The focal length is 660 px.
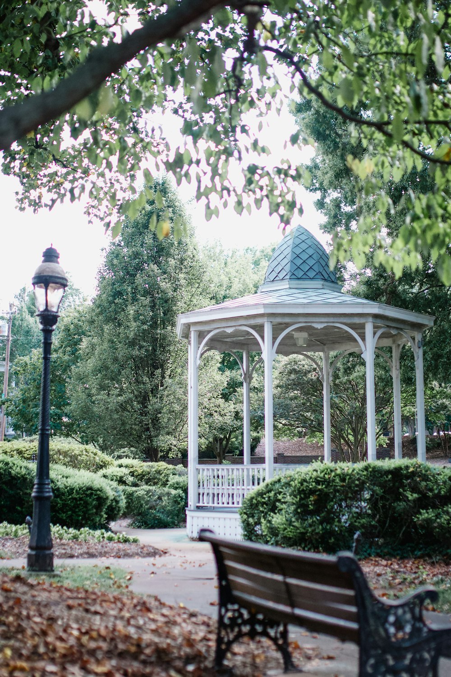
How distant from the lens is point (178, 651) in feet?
14.8

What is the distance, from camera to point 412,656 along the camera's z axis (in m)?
3.49

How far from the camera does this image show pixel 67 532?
12.1 meters

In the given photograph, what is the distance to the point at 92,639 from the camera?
14.6ft

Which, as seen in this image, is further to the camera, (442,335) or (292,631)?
(442,335)

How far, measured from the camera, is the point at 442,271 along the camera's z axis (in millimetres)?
5176

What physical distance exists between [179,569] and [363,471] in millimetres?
2941

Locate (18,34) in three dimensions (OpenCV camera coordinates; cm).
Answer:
(-257, -378, 816)

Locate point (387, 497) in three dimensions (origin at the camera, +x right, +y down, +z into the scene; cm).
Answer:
(232, 227, 940)

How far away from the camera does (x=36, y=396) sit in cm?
3497

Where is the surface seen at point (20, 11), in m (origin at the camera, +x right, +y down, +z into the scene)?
(-2.52, -4.00, 8.05)

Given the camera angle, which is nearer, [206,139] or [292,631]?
[292,631]

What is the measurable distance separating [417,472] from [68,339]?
29.2 m

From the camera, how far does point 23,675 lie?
3.43m

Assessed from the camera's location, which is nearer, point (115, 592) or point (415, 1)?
point (415, 1)

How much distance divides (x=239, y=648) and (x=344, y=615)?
1.76m

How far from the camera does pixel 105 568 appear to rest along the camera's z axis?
28.2ft

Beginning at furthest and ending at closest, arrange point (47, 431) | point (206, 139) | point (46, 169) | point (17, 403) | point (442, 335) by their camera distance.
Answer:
point (17, 403) > point (442, 335) > point (46, 169) > point (47, 431) > point (206, 139)

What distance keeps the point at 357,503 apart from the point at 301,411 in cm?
1714

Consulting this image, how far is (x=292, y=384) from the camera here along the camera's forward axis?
2592cm

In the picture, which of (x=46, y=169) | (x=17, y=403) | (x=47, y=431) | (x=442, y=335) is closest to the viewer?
(x=47, y=431)

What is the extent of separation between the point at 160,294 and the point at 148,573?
20.0 m

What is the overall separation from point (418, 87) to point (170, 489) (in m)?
15.5
